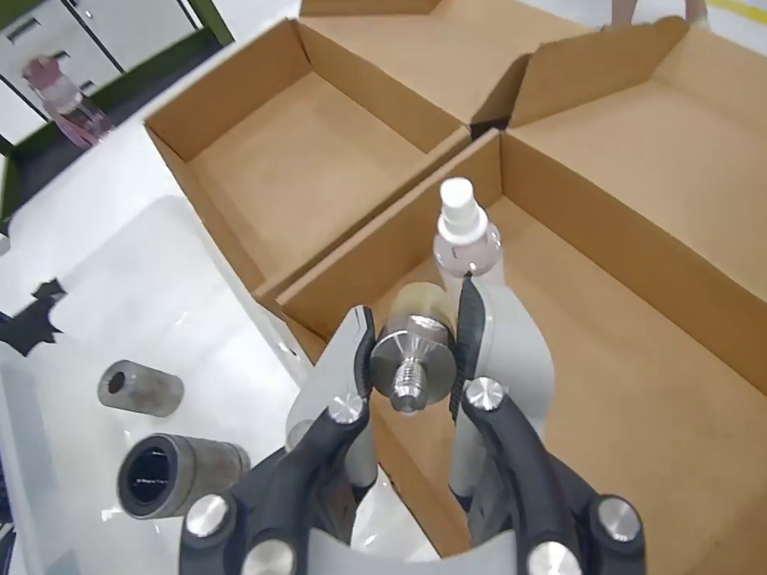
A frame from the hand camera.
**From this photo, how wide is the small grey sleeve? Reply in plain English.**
Somewhere near 3.8 centimetres.

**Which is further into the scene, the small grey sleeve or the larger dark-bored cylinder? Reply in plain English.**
The small grey sleeve is deeper.

